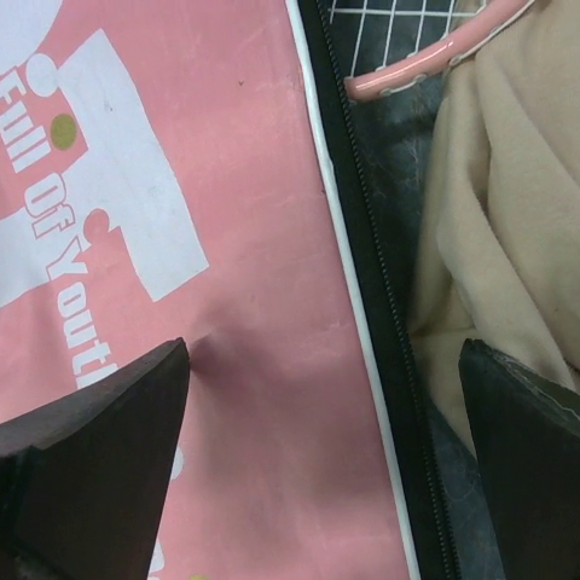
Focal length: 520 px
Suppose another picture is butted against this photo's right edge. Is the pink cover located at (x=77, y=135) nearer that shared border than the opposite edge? no
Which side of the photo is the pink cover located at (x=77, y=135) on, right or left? left
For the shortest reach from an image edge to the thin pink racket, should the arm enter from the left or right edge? right
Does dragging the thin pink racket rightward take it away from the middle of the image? yes
